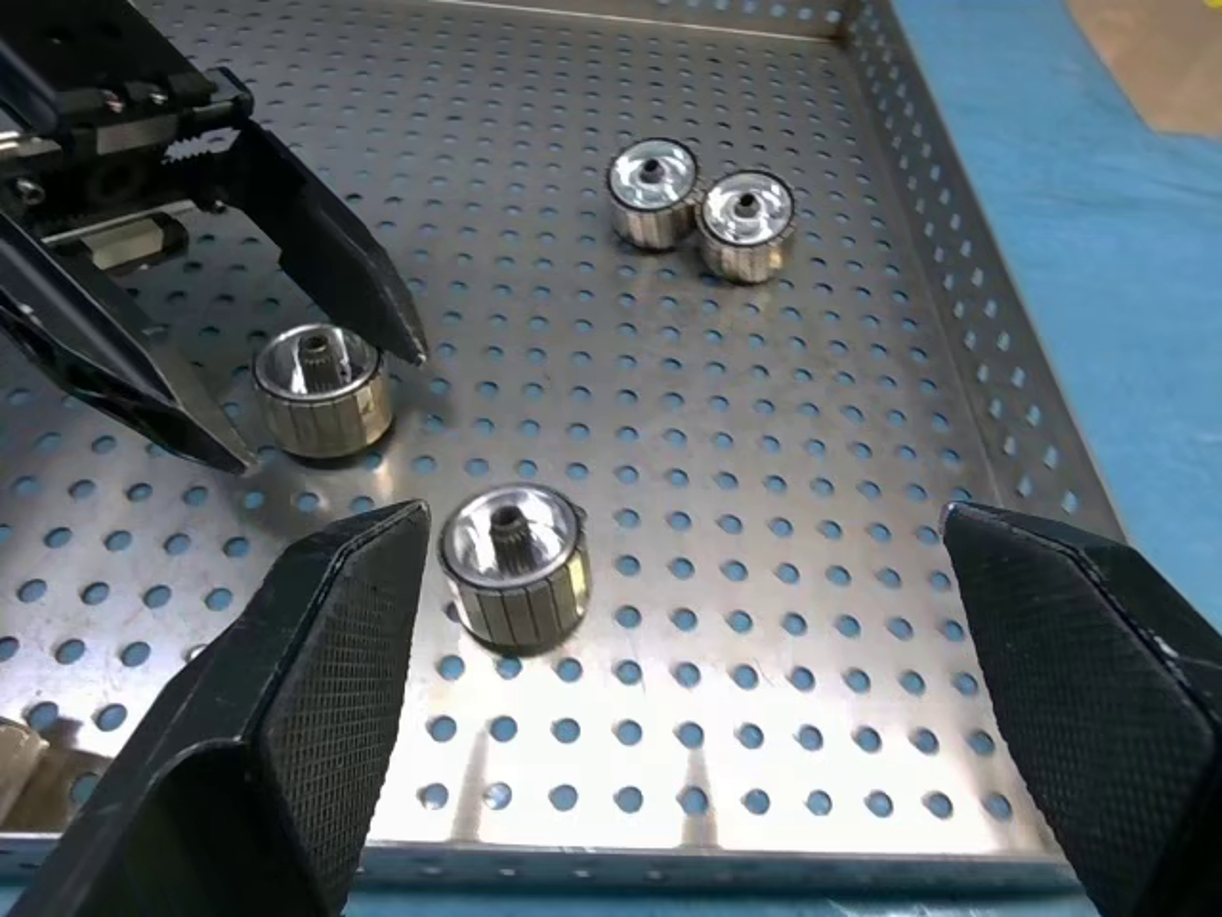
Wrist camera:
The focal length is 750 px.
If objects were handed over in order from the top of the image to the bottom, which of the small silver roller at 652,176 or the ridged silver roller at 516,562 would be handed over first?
the small silver roller
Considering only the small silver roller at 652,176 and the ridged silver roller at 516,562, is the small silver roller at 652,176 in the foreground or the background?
the background
